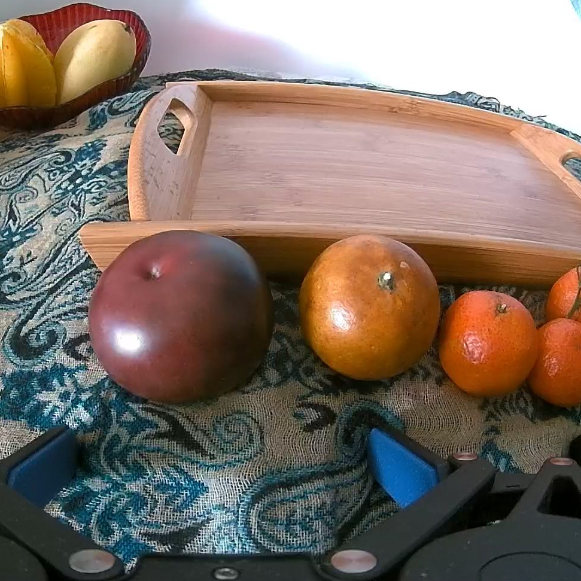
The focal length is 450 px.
Planning a pinch grasp on the dark red mango: how wide is it?
A. 0.12 m B. 0.06 m
B

Tell me: the empty wooden tray or the red bowl, which is nearer the camera?
A. the red bowl B. the empty wooden tray
B

What's the distance between the red bowl at [120, 75] and the empty wooden tray at [347, 163]?
A. 0.26 m B. 0.44 m
A

